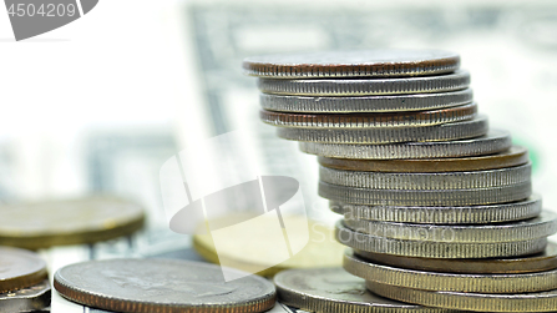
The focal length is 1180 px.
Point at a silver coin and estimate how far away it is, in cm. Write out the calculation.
Location: (354, 62)
Edges: (242, 65), (459, 60)
Span in pixels = sqrt((459 - 242)^2 + (65 - 60)^2) = 217 px
Actual span ≈ 2.3 cm
Distance from the camera = focal length * actual span / span in pixels = 1180 * 2.3 / 217 = 12.5 cm
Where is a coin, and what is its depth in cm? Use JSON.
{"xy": [495, 301], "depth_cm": 12.8}
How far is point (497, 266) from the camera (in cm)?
13.0
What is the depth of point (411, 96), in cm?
12.6
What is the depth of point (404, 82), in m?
0.126
